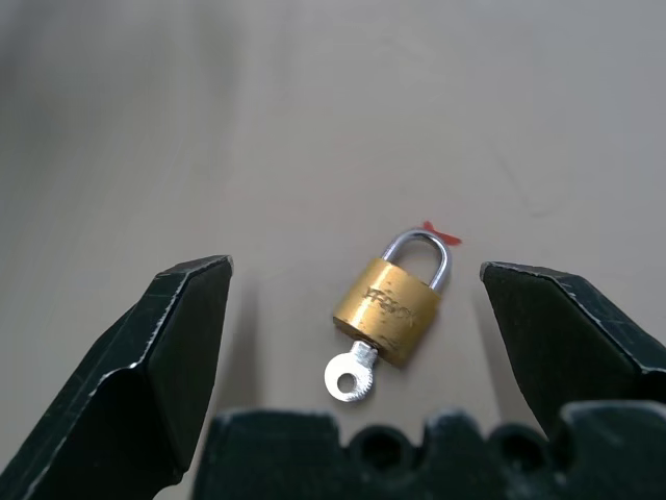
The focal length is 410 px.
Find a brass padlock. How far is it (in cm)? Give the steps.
Pixel: (387, 309)
Edge pixels: (332, 394), (437, 235)
Size in pixels = sqrt((437 - 332)**2 + (394 - 235)**2) = 191 px
True size ~ 5.5 cm
Distance = focal length * true size / size in pixels = 410 * 5.5 / 191 = 11.8 cm
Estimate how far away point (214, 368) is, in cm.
8.9
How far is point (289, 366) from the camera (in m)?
0.12
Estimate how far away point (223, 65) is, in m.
0.16
